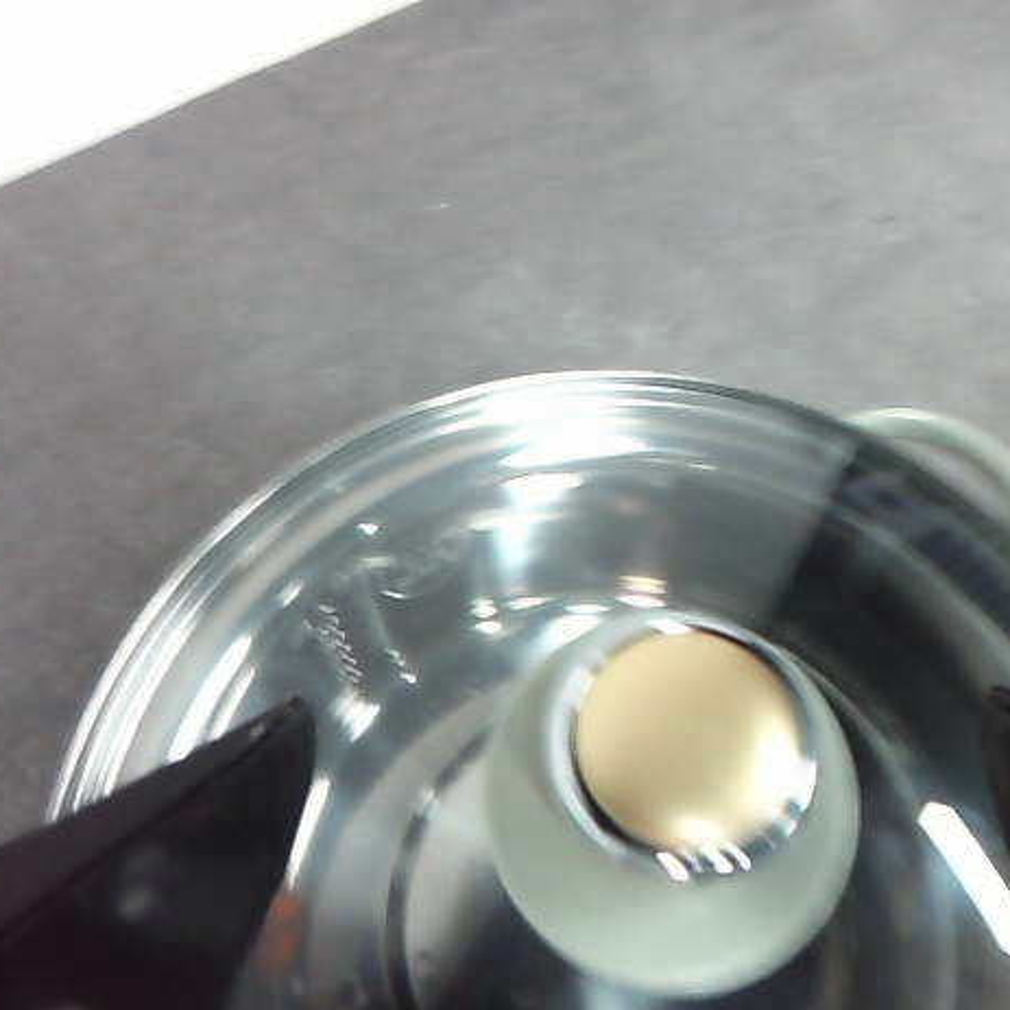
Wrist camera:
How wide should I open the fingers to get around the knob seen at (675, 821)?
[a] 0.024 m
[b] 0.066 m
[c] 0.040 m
[c]
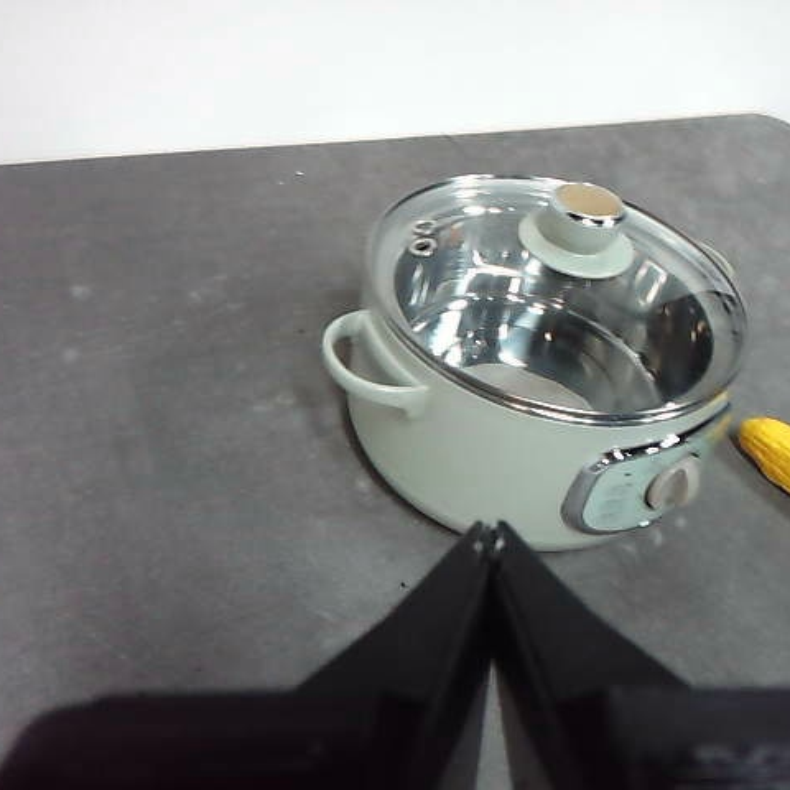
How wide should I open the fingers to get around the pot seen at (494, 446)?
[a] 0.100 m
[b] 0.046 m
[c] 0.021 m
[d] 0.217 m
[d]
